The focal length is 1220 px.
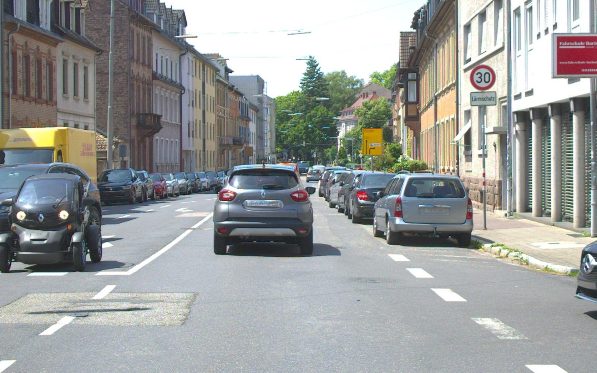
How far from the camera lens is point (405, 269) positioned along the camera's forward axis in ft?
60.6

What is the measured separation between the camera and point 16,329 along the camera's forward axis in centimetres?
1132

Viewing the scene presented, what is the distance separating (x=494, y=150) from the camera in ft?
126

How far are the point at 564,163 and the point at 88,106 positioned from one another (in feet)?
134

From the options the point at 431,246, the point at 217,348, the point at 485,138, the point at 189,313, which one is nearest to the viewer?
the point at 217,348

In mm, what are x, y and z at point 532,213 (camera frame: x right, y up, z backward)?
(6289, -711, -32945)

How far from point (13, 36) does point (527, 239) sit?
3212 centimetres

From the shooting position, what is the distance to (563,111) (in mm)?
27976

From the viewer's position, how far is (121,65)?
235ft

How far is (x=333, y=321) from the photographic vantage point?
12.4 m

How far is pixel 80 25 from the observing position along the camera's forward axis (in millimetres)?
64190

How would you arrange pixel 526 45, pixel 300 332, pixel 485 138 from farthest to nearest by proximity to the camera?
pixel 485 138, pixel 526 45, pixel 300 332

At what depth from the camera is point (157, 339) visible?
428 inches

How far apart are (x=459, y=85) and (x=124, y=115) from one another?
28.6m

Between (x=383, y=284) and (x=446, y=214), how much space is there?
26.2 ft

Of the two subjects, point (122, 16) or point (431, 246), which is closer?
point (431, 246)

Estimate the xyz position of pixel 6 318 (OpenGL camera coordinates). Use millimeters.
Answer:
(-2915, -1317, -12185)

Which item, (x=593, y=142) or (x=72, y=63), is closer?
(x=593, y=142)

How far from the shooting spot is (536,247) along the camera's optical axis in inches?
868

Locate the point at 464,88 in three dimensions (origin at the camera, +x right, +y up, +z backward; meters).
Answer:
(6.36, 3.73, -47.08)

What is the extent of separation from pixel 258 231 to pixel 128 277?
4.18 m

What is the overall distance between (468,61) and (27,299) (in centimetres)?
3456
